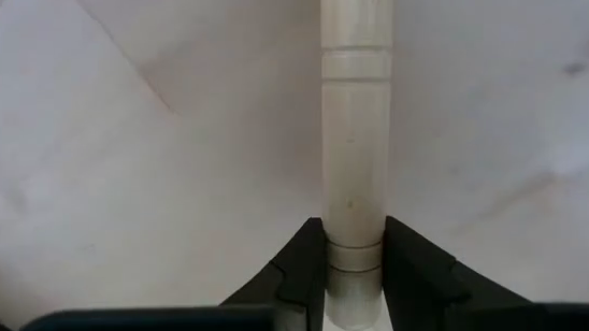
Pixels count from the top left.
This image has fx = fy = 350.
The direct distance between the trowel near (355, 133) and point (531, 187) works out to 8.2cm.
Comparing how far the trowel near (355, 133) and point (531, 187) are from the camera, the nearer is the trowel near (355, 133).
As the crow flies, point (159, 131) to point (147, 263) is 5.2cm.
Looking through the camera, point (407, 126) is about 10.7cm away.
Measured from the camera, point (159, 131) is 10.5cm away.
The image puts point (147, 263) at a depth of 12.6cm.
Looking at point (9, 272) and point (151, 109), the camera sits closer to point (151, 109).
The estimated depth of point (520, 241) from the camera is 13.0cm.
